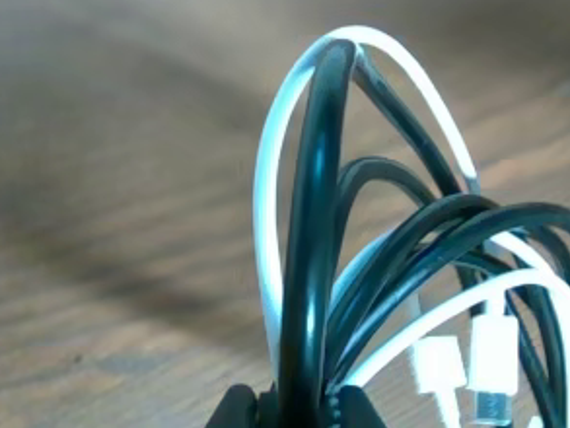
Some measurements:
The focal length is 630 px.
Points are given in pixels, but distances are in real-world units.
The distance separating the point at column 448, row 61 and the point at column 567, row 205 is roughly 10.9 cm.
The scene depth at the point at column 80, row 94 is 31.0 cm.
Measured from the camera, the point at column 567, row 205 is 36.3 cm away.
The front-to-back separation from the point at column 84, row 327 back to the point at column 209, row 111 is 4.8 cm.
The point at column 10, row 125 appears at a camera distance of 29.6 cm.
